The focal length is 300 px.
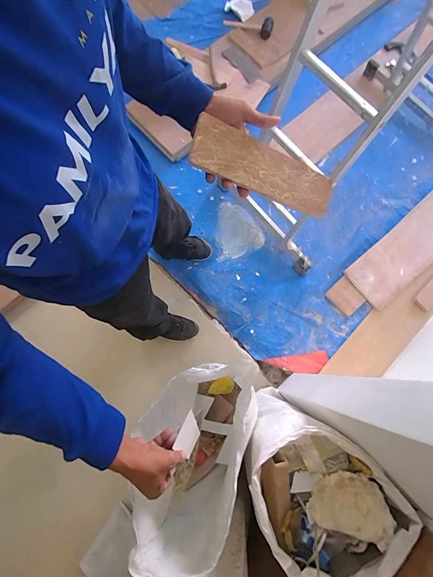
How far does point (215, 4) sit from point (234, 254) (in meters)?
1.646

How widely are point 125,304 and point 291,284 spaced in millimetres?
953

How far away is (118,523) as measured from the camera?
1.201 meters

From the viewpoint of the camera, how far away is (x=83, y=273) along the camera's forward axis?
0.474 m

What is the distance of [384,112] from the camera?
81.1cm

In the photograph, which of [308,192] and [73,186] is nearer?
[73,186]

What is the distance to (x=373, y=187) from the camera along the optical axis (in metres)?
1.610

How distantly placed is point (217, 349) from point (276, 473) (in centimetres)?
74.2

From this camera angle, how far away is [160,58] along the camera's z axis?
45.8 cm

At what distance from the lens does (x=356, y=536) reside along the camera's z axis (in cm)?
69.3

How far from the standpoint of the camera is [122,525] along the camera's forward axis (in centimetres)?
118.8

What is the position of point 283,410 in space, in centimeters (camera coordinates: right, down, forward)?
(20.4, 37.2, 92.9)

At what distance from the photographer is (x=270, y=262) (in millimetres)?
1505

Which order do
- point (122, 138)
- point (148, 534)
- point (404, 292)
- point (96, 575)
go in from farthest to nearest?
point (404, 292) > point (96, 575) > point (148, 534) > point (122, 138)

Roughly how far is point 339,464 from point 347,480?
1.35 inches

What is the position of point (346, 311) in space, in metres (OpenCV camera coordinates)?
(0.611, 0.109, 1.432)

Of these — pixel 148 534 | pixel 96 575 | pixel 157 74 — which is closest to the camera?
pixel 157 74

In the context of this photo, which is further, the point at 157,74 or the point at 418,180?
the point at 418,180

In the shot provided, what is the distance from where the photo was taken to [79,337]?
133.4 cm

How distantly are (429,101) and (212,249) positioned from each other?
4.366 ft

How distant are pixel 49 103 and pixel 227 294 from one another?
49.37 inches

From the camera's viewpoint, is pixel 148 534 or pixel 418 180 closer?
pixel 148 534

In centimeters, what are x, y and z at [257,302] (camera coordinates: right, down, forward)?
(19.4, 6.5, 143.1)
